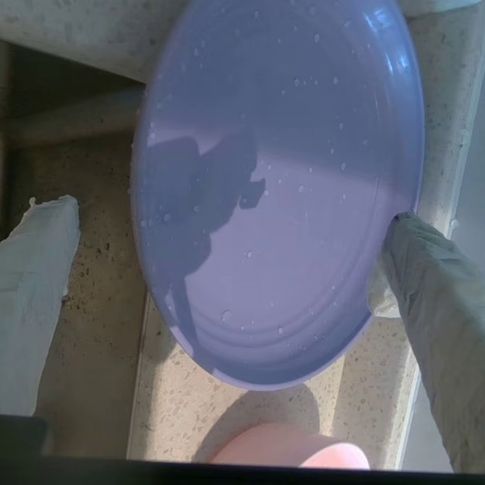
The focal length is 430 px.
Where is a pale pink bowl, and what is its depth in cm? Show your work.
Position in the image: (290, 453)
Edges: (226, 443), (360, 448)
Size in the image = √((360 - 226)² + (448 - 443)²) = 134 px
Physical size ≈ 7.1 cm
Depth = focal length · physical size / size in the image = 430 · 7.1 / 134 = 22.8 cm
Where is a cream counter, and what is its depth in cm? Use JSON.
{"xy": [175, 411], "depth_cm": 21.3}
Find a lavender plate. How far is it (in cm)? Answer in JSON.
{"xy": [277, 202], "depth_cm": 21.6}
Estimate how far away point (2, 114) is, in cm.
30.4
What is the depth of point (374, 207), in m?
0.252
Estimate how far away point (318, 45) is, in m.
0.198
